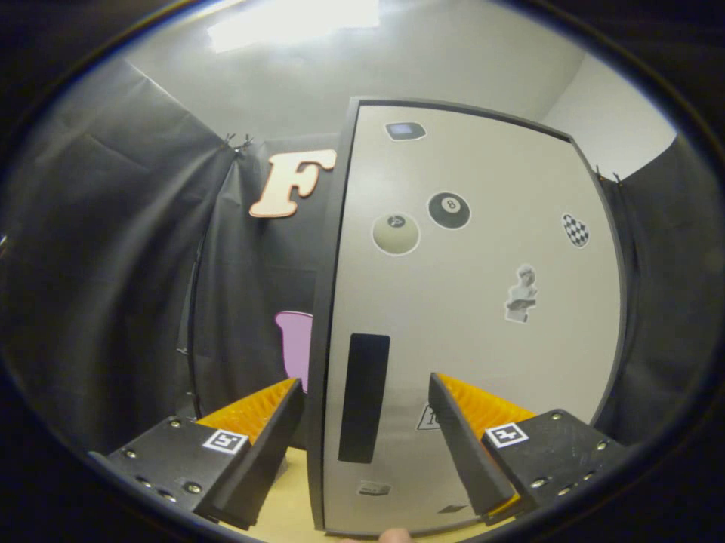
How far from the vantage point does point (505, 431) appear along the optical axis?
0.06 meters

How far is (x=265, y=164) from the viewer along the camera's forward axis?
82.2 cm

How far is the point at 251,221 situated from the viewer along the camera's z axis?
725 millimetres

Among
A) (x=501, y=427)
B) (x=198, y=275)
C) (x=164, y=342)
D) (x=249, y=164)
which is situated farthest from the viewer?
(x=249, y=164)

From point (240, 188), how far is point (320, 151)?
33.0 centimetres

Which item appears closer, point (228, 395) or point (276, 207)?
point (228, 395)

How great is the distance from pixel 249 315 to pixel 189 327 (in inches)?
7.85

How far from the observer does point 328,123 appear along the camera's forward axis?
84.5 cm

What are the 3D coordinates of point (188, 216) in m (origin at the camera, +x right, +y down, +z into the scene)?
(-0.538, -0.203, 0.612)

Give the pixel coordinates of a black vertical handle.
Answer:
(363, 397)

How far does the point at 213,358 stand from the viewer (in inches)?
22.18

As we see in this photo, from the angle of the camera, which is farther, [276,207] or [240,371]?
[276,207]

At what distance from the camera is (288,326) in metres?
0.62

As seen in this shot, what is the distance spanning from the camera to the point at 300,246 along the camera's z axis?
694mm

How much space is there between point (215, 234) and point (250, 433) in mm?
769

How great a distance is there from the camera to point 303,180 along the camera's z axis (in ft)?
2.53

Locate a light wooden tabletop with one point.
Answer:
(289, 505)

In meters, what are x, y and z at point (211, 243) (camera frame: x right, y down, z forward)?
(-0.474, -0.107, 0.670)

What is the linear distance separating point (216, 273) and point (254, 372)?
0.35 meters
